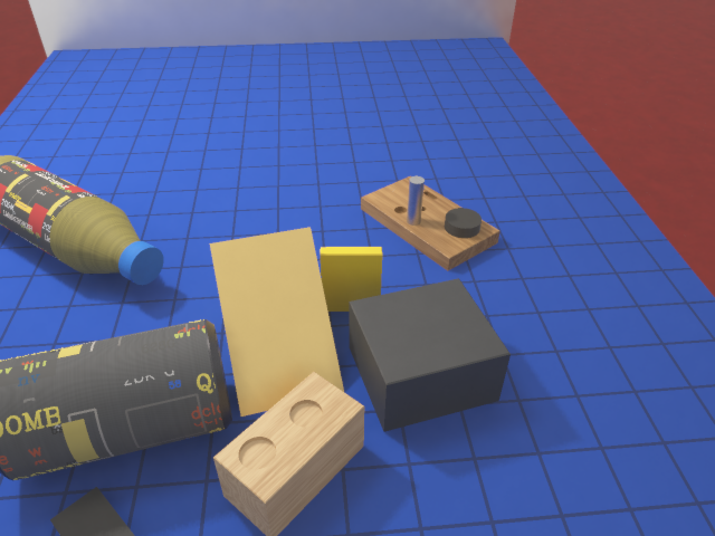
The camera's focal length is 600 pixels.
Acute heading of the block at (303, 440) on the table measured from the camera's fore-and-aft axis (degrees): 40
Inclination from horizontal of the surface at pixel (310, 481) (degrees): 90
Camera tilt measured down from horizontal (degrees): 40
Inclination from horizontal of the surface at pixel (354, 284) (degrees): 90
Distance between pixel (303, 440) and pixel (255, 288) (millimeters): 113
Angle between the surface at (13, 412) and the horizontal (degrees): 36
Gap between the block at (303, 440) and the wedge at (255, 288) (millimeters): 9
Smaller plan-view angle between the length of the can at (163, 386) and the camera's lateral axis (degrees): 17
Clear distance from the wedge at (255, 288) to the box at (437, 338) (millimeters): 13
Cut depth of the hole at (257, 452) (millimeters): 3
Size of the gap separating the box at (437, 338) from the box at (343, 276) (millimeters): 28
